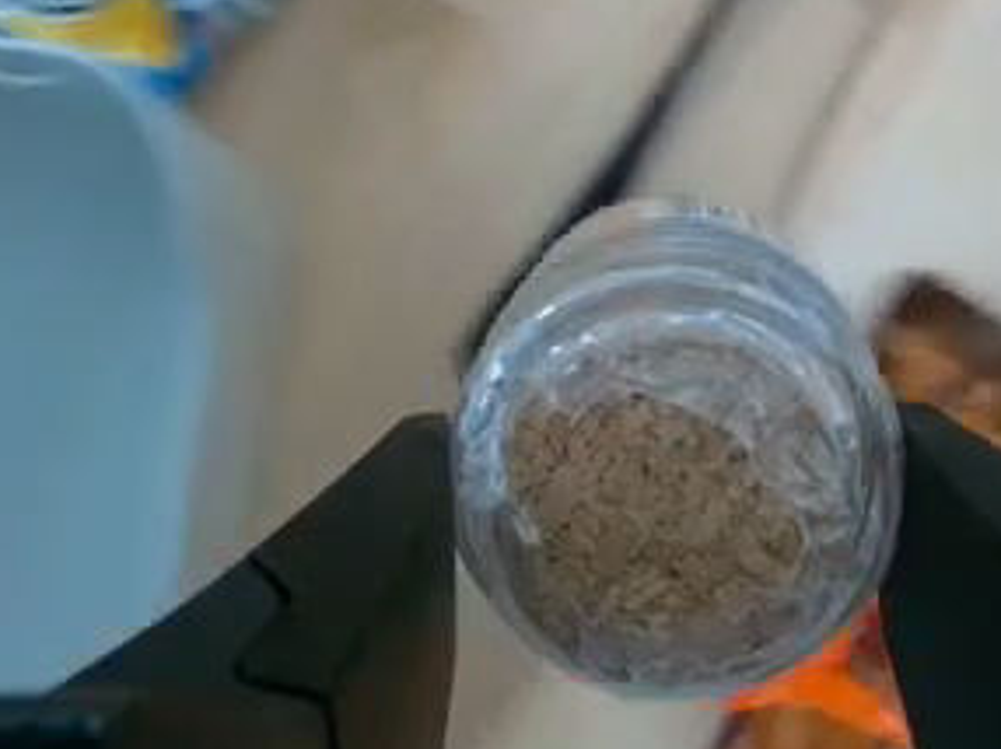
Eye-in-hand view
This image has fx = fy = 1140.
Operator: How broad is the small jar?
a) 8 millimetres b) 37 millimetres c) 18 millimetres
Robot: b
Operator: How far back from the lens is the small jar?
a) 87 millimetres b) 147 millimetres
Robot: a
